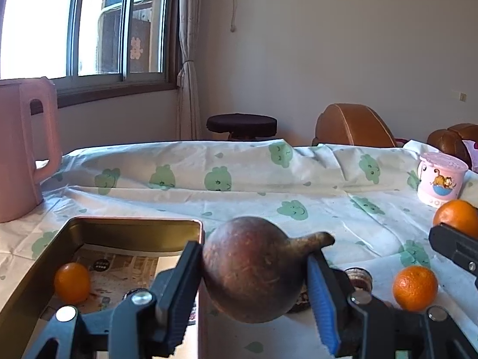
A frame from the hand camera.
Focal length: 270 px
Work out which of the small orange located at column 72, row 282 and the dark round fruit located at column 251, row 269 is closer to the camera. The dark round fruit
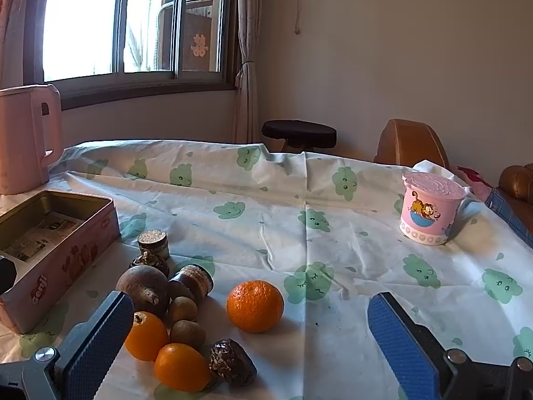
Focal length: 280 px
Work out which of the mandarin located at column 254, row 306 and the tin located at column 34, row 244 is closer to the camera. The mandarin
